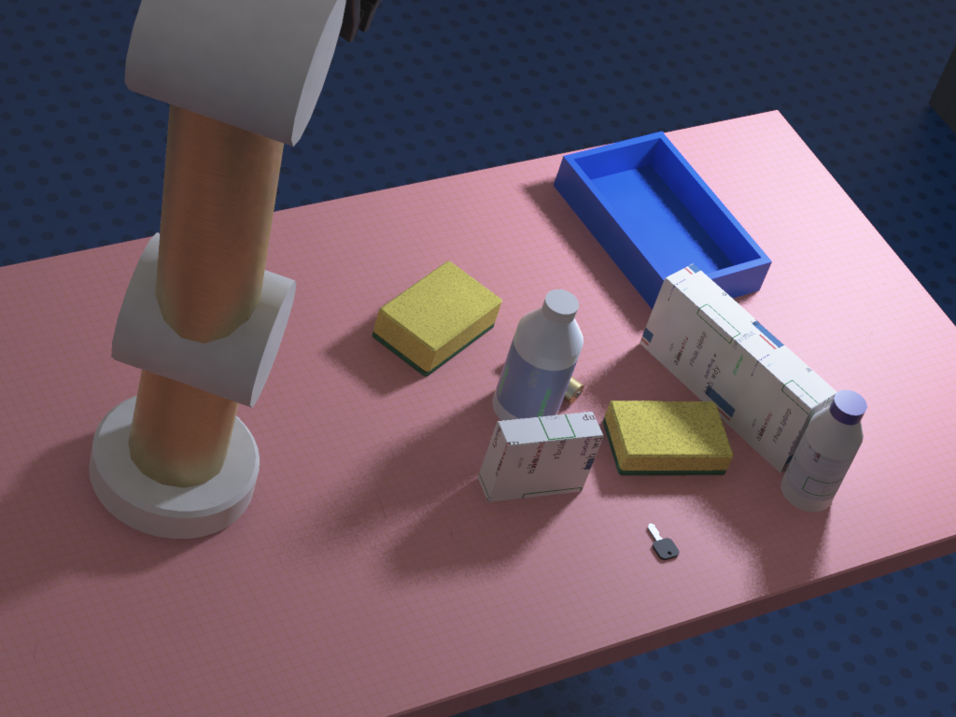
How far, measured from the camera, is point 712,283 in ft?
7.351

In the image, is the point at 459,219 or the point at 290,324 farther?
the point at 459,219

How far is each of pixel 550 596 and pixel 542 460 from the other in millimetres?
118

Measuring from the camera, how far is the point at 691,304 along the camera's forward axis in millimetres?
2219

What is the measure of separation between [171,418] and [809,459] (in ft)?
1.897

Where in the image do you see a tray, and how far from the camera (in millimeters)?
(658, 217), 2420 millimeters

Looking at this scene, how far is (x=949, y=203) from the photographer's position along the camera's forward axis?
3.805m

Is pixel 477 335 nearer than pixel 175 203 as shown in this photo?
No

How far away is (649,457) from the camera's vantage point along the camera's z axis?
2.159 metres

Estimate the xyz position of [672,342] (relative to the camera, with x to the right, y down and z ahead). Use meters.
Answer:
(0.180, -0.015, 2.258)

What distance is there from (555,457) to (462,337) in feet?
0.576

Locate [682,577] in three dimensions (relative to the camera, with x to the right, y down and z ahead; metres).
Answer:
(0.177, 0.189, 2.105)

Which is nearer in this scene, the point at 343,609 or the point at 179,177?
the point at 179,177

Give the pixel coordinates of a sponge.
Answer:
(667, 438)

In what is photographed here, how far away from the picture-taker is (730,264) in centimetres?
239.5

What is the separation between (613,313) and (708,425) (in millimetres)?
173

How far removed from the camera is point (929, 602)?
321.5 centimetres

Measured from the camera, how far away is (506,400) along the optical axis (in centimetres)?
216.7

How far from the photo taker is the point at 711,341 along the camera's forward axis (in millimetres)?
2218
